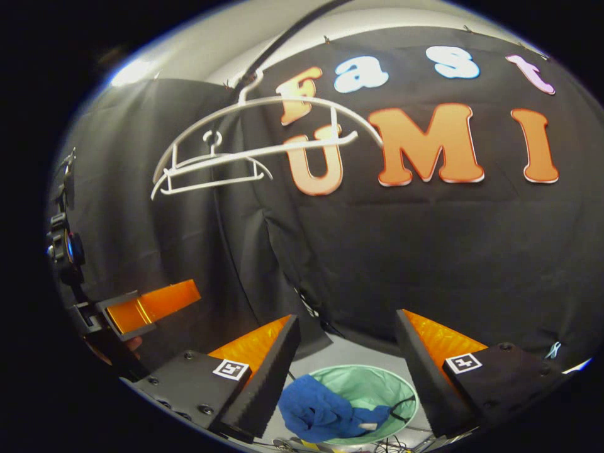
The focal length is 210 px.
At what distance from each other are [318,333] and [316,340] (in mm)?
52

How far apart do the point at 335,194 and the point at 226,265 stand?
25.92 inches

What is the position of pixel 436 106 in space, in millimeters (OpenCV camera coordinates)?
(428, -483, 459)

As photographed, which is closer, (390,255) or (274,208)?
(390,255)

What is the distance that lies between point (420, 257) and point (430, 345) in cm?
70.5

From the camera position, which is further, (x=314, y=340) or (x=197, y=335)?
(x=314, y=340)

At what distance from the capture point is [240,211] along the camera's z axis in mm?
1063

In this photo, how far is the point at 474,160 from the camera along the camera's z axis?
1.446ft

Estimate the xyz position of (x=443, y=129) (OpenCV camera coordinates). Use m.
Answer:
(0.449, -0.382, 0.474)

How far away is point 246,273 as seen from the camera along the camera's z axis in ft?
3.366

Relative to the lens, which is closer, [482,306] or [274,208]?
[482,306]

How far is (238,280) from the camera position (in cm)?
98.6

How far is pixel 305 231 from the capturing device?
1044 millimetres

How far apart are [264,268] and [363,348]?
78.1cm

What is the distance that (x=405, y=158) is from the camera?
0.604 meters

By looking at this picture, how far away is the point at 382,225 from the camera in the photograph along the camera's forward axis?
0.743m

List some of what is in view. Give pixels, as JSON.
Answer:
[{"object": "round green mesh hamper", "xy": [377, 384]}]

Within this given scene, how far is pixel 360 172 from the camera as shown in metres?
0.739
